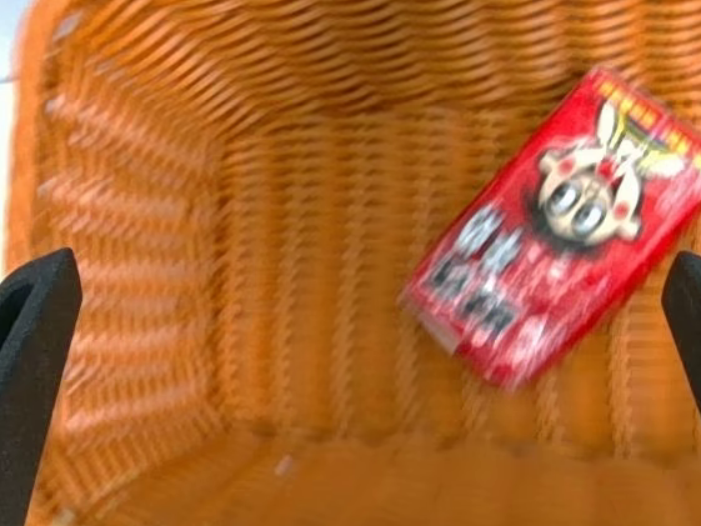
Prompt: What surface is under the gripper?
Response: An orange-brown woven basket

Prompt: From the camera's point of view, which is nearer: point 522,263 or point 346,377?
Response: point 522,263

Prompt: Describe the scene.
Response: A red package with a cartoon face and white lettering lies at an angle inside an orange-brown woven basket. Dark gripper fingers show at the left and right edges, and the image is somewhat blurry.

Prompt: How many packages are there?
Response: There is one package.

